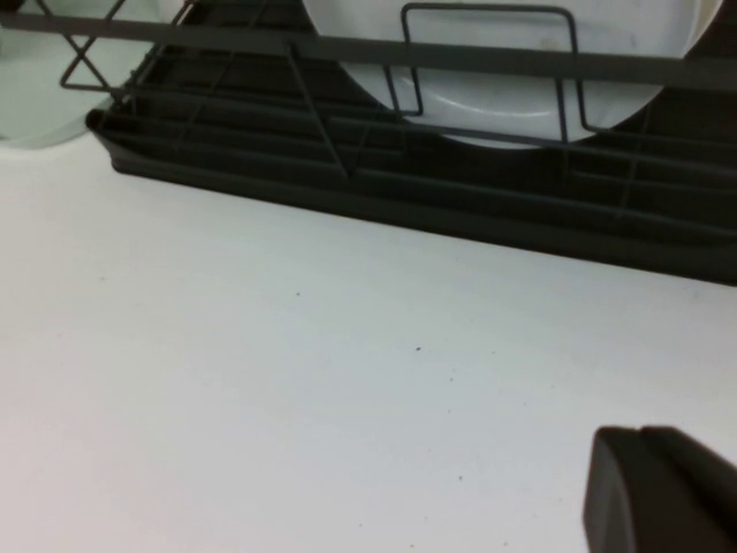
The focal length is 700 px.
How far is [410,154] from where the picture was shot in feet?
1.298

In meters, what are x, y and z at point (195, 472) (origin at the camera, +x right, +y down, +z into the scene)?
(-0.087, 0.092, 0.356)

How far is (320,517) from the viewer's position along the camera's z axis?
1.079ft

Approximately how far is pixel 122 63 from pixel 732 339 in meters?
0.443

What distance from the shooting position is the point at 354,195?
394 millimetres

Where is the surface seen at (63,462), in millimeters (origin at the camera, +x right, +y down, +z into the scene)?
(-163, 92, 379)

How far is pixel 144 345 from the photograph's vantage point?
40.4 centimetres

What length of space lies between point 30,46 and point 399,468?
0.459 metres

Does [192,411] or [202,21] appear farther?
[202,21]

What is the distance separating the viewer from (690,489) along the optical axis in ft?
0.307

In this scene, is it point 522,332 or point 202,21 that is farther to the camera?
point 202,21

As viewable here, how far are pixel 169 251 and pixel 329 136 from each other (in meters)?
0.133

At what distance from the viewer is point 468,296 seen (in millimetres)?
366

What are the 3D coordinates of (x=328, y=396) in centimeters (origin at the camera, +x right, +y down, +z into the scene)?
(-1.9, 5.4, 35.8)

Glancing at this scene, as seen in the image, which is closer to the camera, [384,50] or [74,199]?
[384,50]

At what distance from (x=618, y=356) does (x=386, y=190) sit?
15.0 centimetres

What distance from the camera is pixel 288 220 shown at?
421 millimetres

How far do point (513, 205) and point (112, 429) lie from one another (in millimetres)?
245

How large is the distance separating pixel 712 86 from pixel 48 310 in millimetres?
377

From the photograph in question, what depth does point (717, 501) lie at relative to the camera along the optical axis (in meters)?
0.091

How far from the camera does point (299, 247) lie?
1.344 feet
